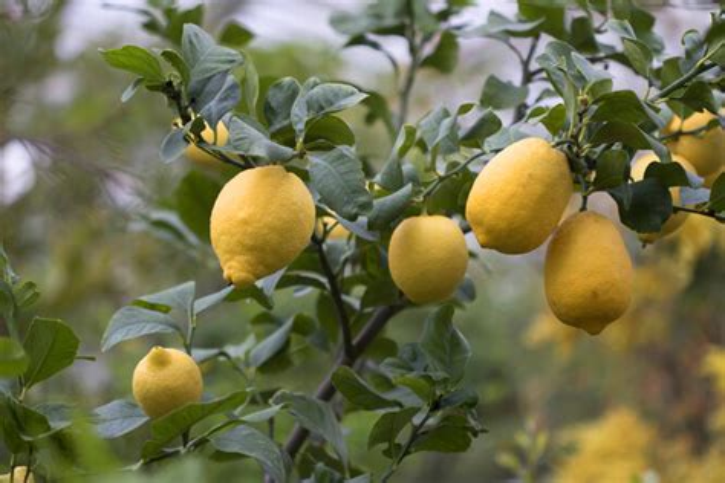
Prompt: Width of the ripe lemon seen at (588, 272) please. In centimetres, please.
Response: Roughly 6.2 centimetres.

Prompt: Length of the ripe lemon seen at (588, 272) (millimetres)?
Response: Somewhere around 87 millimetres.

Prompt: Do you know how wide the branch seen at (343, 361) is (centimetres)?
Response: The branch seen at (343, 361): about 1.3 centimetres.

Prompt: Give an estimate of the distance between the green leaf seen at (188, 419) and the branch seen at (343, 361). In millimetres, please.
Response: About 311 millimetres, straight-line.

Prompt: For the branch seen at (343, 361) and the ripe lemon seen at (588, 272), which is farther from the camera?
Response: The branch is more distant.

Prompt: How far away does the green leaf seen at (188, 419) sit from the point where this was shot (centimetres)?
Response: It's roughly 107.8 centimetres from the lens.

